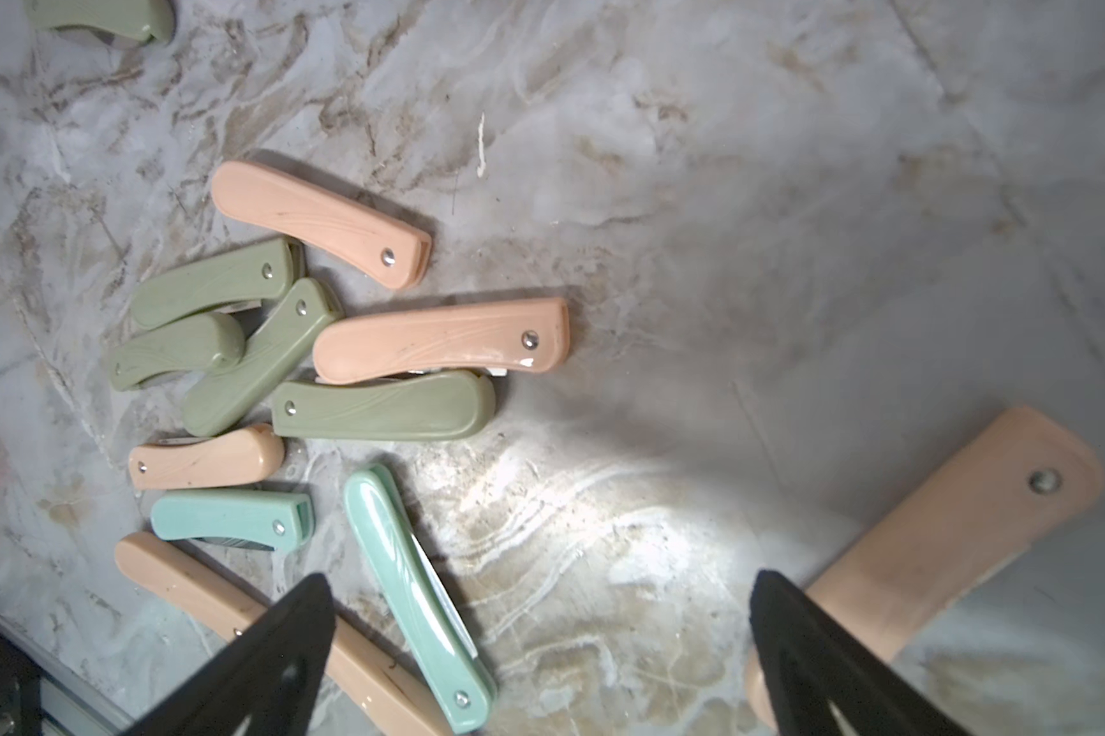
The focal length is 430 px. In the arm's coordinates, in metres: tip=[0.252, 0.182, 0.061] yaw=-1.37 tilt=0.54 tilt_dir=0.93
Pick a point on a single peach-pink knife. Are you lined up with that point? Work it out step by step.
Single peach-pink knife: pixel (948, 534)
Going straight down, the gripper lands at: (599, 510)
Error right in the picture ~ 0.086 m
Error up in the picture ~ 0.011 m, after correcting for the viewing angle (in raw pixels, the point is below the landing spot)
Picture right, in the arm's axes = (cos(yaw), sin(yaw)) = (cos(-1.37), sin(-1.37)) = (0.199, -0.980)
Picture up, in the arm's axes = (-sin(yaw), cos(yaw)) = (0.980, 0.199)
Move = error right * picture right + error up * picture up = 0.086 * (0.199, -0.980) + 0.011 * (0.980, 0.199) = (0.028, -0.082) m
New position = tip + move = (0.252, 0.182) + (0.028, -0.082) = (0.280, 0.100) m
Distance to move = sqrt(0.028**2 + (-0.082)**2) = 0.087 m
Lined up (within 0.02 m)? 0.087 >= 0.02, so no
